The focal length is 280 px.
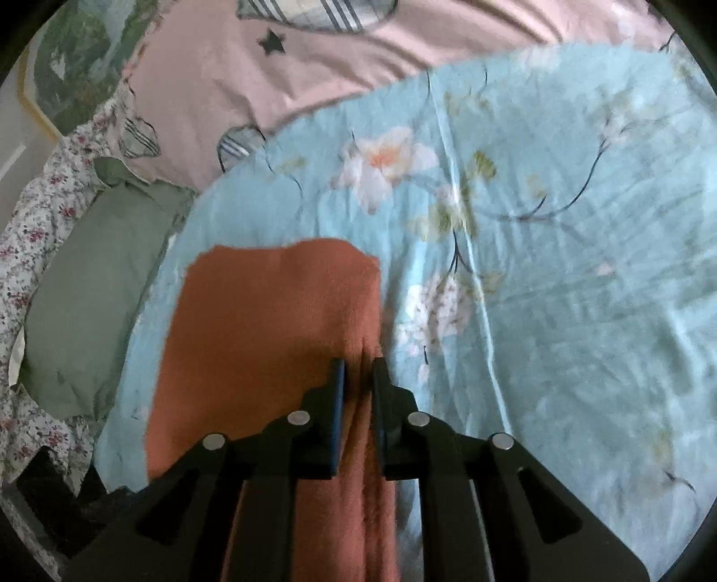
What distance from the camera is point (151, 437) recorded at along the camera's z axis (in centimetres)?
15.5

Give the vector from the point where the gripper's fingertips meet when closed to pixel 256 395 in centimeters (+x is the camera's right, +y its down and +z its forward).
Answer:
(-5.8, 2.2, 1.6)

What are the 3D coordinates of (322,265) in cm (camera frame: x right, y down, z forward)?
(-2.1, -1.9, 17.7)

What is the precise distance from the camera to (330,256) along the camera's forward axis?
0.180 metres

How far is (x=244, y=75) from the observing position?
0.282 metres

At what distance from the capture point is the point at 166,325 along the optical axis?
1.161 ft

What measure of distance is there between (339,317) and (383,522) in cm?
11.3

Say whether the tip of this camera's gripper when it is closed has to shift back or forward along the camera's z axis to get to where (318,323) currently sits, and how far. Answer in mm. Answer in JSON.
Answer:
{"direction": "forward", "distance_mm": 24}

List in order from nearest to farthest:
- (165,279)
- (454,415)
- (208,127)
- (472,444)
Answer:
(472,444), (454,415), (208,127), (165,279)

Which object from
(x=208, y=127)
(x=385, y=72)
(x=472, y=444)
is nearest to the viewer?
(x=472, y=444)

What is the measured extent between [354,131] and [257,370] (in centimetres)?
26.9

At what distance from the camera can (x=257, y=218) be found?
310 mm

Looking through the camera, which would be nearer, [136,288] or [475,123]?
[475,123]

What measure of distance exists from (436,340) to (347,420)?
0.070 m

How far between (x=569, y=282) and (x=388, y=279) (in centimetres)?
11.9

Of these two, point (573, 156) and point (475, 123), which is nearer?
point (573, 156)

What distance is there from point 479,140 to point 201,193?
549mm

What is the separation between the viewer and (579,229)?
4.70 inches

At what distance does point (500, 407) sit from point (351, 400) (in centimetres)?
7.2

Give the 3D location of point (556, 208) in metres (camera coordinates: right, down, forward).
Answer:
(0.126, -0.054, 0.133)

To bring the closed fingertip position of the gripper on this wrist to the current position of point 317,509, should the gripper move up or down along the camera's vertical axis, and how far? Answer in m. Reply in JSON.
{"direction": "down", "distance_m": 0.058}

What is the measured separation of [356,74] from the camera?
282mm

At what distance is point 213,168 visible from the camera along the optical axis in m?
0.466

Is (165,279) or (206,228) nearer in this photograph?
(206,228)

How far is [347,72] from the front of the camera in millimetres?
280

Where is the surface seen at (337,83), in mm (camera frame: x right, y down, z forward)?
(-24, -292, 298)

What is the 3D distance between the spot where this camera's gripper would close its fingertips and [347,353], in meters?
0.010
